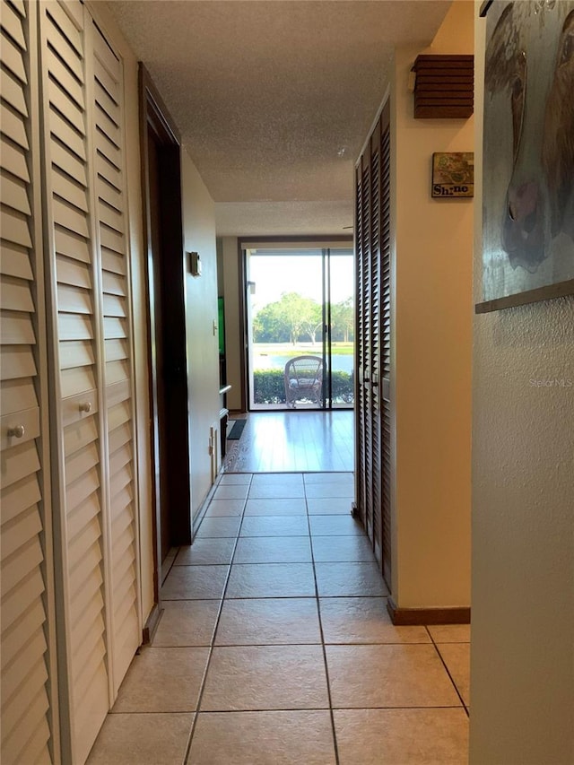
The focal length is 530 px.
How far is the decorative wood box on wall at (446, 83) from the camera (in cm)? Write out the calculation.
Endpoints: (442, 54), (442, 119)
True size: about 23.8 cm
Size in the image = 119 - 54 = 65 px
Distance = focal length * true size / size in the image = 530 * 23.8 / 65 = 194.1 cm
